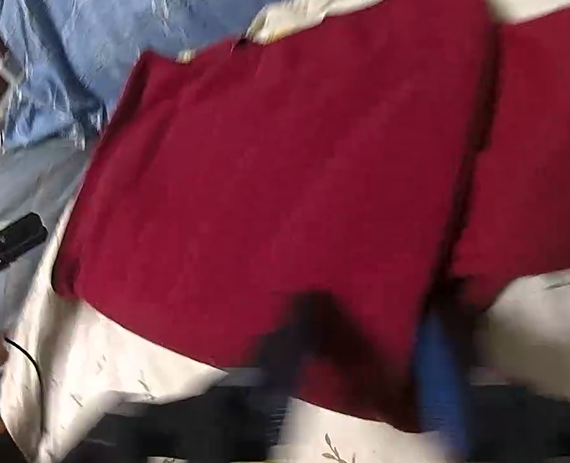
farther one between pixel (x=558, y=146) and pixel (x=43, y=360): Pixel (x=43, y=360)
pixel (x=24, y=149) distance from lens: 21.6 inches
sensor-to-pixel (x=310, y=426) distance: 5.3 inches
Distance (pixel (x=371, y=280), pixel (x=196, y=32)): 14.1 inches
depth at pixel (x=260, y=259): 6.3 inches
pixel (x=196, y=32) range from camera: 14.6 inches
